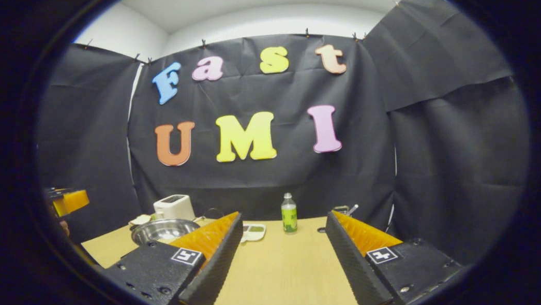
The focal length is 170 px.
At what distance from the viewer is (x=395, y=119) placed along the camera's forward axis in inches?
30.82

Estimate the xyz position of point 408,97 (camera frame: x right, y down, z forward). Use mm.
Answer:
(752, -347, 629)

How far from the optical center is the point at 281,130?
949mm

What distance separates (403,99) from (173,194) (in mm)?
1556

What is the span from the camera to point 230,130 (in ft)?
3.214

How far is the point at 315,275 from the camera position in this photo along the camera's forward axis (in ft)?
1.092

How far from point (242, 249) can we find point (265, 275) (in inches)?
7.35

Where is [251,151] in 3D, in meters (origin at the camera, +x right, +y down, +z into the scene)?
(-0.109, -0.006, 0.956)

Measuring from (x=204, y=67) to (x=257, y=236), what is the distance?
4.105ft

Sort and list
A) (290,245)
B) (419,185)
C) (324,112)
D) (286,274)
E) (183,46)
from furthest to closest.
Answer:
(183,46) > (324,112) > (419,185) > (290,245) > (286,274)

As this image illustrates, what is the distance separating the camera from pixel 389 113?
32.88 inches

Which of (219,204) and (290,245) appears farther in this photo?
(219,204)

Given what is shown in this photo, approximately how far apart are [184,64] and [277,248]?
1.444 m

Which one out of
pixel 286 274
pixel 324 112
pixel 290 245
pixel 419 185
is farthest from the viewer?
pixel 324 112

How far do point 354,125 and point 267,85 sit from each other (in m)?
0.610

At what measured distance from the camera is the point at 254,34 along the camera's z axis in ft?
3.611

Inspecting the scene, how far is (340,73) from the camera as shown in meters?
0.935

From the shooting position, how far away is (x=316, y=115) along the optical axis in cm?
92.5

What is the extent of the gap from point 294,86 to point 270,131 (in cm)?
36.3

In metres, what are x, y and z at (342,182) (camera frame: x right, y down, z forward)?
(0.416, 0.201, 0.895)

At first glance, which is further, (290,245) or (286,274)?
(290,245)

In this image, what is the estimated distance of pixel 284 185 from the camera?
91.2cm
